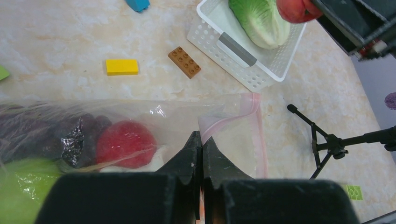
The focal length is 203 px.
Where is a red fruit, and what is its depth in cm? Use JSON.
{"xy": [126, 144], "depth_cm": 27.6}
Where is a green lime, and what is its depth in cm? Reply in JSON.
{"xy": [24, 186], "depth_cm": 23.7}
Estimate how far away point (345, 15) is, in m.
0.199
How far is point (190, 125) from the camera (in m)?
0.350
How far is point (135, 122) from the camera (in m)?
0.308
